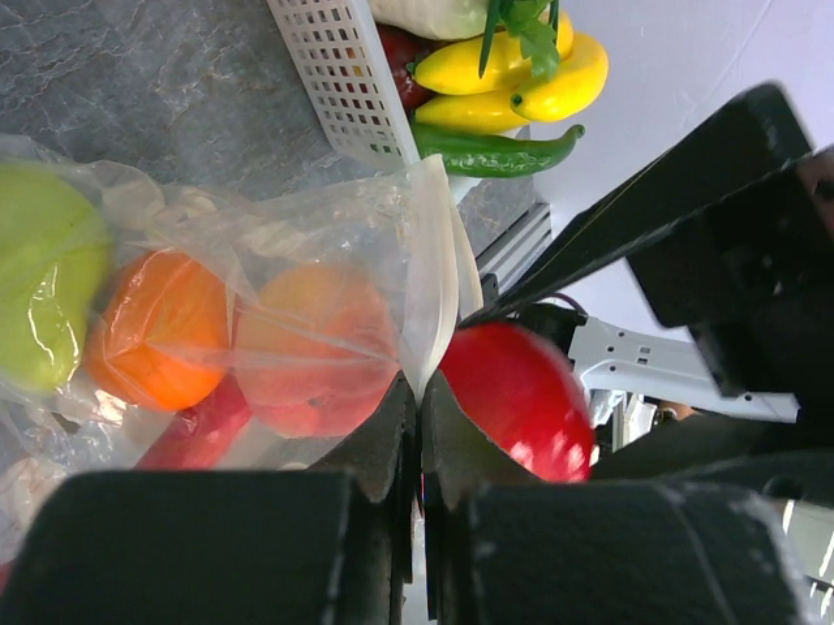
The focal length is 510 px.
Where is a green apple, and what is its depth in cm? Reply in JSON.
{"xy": [39, 293], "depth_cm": 20.8}
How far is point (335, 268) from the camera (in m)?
0.22
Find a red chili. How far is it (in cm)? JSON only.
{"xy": [197, 431], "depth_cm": 24.0}
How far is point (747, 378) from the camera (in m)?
0.20
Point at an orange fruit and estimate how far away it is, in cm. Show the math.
Position in the image: (163, 327)
Opposite edges: (133, 404), (203, 267)
Size in the image = √((203 − 133)² + (404 − 267)²) = 154 px
True size ≈ 6.7 cm
Distance from the camera = focal length × true size ÷ size in the image = 510 × 6.7 ÷ 154 = 22.2 cm
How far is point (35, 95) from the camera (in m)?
0.24
